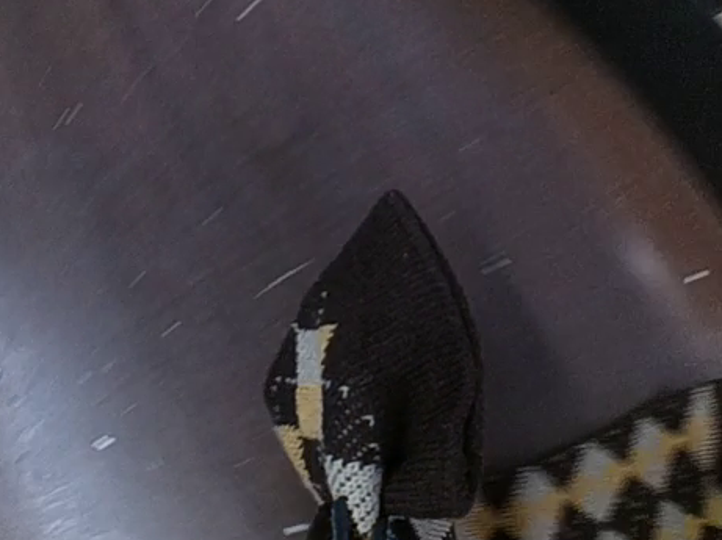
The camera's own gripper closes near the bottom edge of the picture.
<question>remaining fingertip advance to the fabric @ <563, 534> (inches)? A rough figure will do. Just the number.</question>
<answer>2</answer>
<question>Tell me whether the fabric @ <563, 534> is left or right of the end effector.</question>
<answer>right</answer>
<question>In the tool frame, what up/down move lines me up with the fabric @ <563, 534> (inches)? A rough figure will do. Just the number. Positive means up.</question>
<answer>-3</answer>
